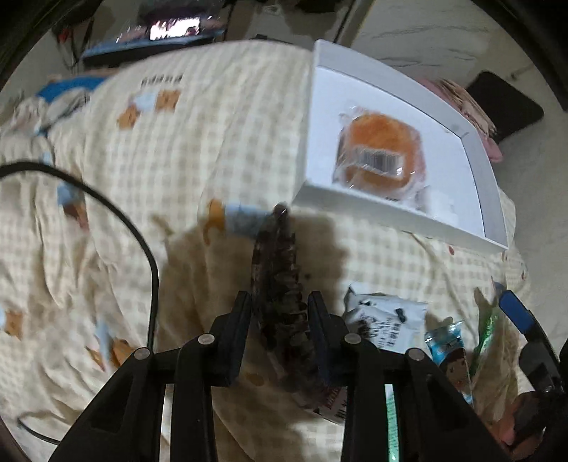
The spot at column 398, row 89 appears at a camera distance of 19.3 centimeters.
The estimated depth of the spot at column 153, row 256 from the camera is 14.1 centimeters.
In the comparison between the spot at column 264, row 248 and the spot at column 455, row 218, the closer to the camera is the spot at column 264, row 248.
The estimated depth of the spot at column 326, row 220 from the camera is 14.7 centimeters.
The spot at column 350, row 80 lies at roughly 19.5 centimeters from the camera.
